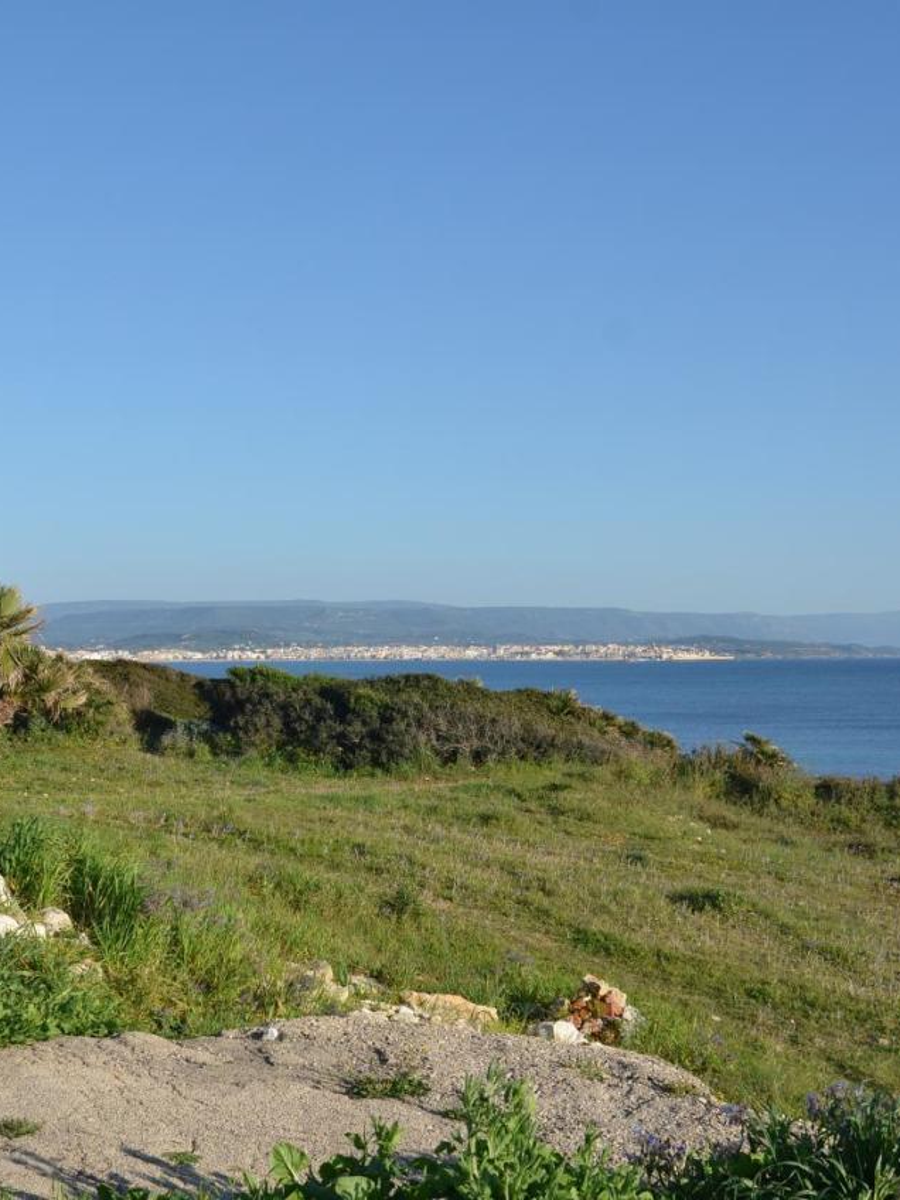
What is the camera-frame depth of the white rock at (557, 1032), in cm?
745.7
